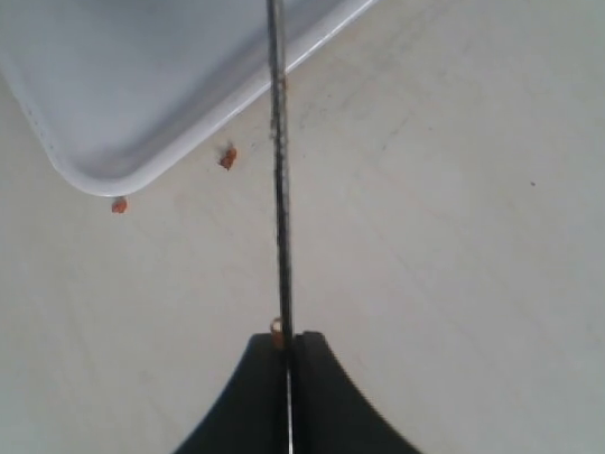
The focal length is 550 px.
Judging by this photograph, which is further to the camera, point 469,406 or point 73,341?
point 73,341

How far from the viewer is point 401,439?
7.8 cm

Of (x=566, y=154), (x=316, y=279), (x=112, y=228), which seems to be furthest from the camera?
(x=112, y=228)

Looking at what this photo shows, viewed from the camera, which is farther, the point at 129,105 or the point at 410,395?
the point at 129,105

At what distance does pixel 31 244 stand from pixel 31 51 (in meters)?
0.08

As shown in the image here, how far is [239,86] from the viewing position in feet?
0.67

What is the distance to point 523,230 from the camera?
18.3 centimetres

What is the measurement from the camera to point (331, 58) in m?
0.20

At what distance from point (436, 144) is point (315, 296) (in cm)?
6.9

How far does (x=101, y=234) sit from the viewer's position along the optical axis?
0.23 meters

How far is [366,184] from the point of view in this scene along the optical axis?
0.647 ft

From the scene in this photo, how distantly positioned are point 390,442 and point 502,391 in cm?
12.3

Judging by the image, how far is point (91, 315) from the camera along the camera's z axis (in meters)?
0.23

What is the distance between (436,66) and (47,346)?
7.65 inches

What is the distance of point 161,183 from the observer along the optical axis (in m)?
0.22

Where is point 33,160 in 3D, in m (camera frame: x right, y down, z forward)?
(-0.118, -0.029, 0.238)

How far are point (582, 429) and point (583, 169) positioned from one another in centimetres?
8.1

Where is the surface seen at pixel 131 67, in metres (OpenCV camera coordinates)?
(-0.069, -0.065, 0.222)

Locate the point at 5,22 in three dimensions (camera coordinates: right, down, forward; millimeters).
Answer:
(-130, -89, 238)

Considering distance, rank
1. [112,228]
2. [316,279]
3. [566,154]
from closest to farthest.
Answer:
[566,154]
[316,279]
[112,228]

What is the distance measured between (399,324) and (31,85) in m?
0.18

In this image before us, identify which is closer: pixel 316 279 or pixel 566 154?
pixel 566 154

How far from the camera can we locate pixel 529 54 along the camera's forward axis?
0.18 metres
